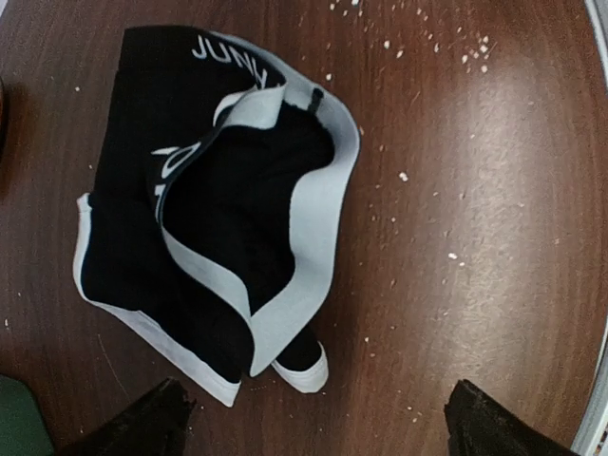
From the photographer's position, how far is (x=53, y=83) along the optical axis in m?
0.207

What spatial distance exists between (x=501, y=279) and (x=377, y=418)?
109 mm

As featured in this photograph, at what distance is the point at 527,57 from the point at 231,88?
0.189 metres

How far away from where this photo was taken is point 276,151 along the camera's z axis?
157mm

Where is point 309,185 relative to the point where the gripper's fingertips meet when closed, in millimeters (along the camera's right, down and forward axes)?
(-2, -74, 36)

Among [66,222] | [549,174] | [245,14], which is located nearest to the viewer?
[549,174]

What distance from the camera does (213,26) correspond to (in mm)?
180

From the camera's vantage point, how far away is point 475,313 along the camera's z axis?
160mm

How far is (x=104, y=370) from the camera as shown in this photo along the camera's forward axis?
20.0cm

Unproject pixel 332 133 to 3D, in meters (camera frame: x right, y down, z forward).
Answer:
(0.010, -0.052, 0.153)

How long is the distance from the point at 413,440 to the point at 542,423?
9.4 centimetres

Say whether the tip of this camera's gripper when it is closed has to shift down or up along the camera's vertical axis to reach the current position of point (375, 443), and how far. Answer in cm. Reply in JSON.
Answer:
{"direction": "down", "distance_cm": 7.6}

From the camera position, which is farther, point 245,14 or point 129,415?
point 245,14

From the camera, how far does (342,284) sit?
17.1 centimetres

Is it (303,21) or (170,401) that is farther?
(303,21)

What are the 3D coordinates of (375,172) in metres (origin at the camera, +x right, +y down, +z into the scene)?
(0.034, -0.035, 0.167)

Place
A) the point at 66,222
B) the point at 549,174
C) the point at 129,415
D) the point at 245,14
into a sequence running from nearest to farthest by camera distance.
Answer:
the point at 129,415 < the point at 549,174 < the point at 245,14 < the point at 66,222

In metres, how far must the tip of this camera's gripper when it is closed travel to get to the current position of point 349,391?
0.089

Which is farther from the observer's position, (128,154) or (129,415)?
(128,154)

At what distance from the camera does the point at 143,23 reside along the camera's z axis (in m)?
0.190

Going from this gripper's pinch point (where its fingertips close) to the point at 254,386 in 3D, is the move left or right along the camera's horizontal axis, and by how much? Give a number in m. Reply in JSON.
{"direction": "left", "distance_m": 0.037}

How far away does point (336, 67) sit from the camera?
0.554 ft

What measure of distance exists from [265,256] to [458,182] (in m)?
0.109

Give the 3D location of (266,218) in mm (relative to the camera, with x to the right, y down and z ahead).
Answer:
(-22, -9, 153)

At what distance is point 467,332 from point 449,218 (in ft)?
0.213

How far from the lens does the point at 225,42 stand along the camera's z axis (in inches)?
6.06

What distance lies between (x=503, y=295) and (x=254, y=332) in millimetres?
136
